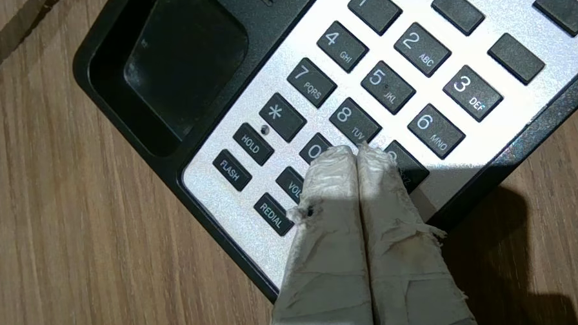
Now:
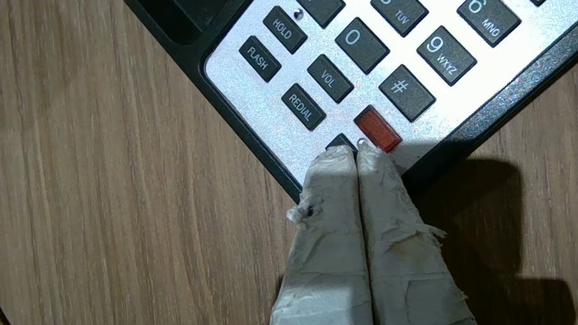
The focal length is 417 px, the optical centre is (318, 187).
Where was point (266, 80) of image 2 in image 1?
[239, 190]
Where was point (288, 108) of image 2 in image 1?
[260, 216]
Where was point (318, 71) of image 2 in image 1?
[286, 182]
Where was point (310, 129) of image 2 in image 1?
[281, 235]
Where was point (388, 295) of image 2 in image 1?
on the gripper
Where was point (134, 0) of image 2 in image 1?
[116, 117]
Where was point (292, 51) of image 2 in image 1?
[261, 164]
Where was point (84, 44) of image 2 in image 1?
[73, 147]
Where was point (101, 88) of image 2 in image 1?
[90, 187]
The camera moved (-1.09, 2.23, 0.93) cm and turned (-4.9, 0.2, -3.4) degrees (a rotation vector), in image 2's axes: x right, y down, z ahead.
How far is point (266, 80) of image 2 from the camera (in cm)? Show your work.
Match in image 1: (239, 190)
Lens distortion: small
With the camera's turn undone = (239, 190) rotated by (4.9, -0.2, 3.4) degrees = (238, 150)
Parallax in y = 150 - 80 = 70 px
Pixels from centre = 150 - 187 = -37 px
Depth = (focal length * move down - pixels from centre * move ahead) / parallax = (417 * 2.23 - (-37) * 0.93) / 70 = (929.91 - (-34.41)) / 70 = 964.32 / 70 = 13.8 cm
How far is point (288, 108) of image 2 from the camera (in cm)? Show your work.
Match in image 1: (260, 216)
Lens distortion: small
With the camera's turn undone = (260, 216) rotated by (4.9, -0.2, 3.4) degrees = (258, 177)
Parallax in y = 177 - 108 = 69 px
Pixels from centre = 177 - 187 = -10 px
Depth = (focal length * move down - pixels from centre * move ahead) / parallax = (417 * 2.23 - (-10) * 0.93) / 69 = (929.91 - (-9.3)) / 69 = 939.21 / 69 = 13.6 cm
